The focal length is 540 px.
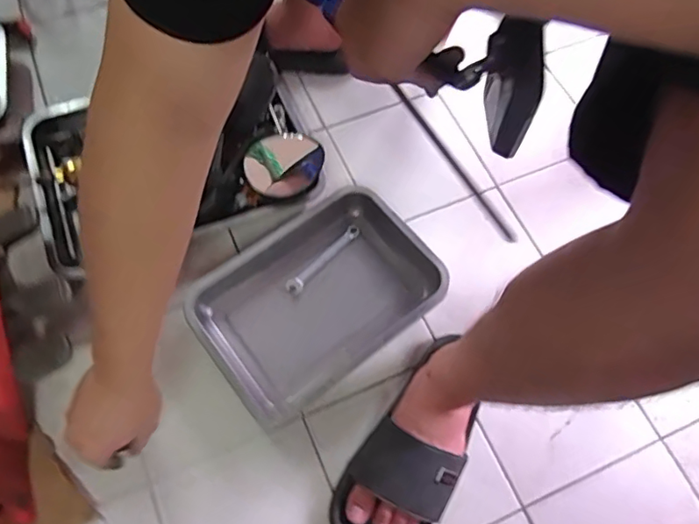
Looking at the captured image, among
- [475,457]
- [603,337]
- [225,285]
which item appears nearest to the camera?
[603,337]

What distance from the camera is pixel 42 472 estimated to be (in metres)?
0.613

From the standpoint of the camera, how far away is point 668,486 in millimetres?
671

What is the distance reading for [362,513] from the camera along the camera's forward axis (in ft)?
1.968

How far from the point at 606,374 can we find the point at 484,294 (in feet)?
1.286

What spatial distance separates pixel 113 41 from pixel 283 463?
52.5cm

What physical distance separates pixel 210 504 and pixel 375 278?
13.92 inches

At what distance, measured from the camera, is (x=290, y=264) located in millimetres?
750

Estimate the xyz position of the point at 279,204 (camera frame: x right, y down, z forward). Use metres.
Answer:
(-0.100, -0.081, 0.755)

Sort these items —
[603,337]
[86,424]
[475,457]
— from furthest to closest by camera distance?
[475,457]
[86,424]
[603,337]

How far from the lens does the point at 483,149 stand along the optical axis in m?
0.816

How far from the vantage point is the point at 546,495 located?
2.138 ft

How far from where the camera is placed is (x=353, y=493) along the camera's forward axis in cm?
60.9

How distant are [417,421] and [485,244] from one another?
0.308 metres

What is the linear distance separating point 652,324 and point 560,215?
20.79 inches

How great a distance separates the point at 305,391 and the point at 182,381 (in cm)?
15.9

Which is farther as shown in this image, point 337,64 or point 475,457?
point 337,64

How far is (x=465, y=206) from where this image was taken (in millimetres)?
810

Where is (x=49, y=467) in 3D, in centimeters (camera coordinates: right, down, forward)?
(-35.5, 24.3, 61.8)

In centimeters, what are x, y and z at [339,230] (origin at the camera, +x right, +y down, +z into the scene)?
(-1.5, -4.4, 76.7)

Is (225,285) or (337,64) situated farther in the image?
(337,64)

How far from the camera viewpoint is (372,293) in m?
0.735

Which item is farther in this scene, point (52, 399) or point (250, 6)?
point (52, 399)
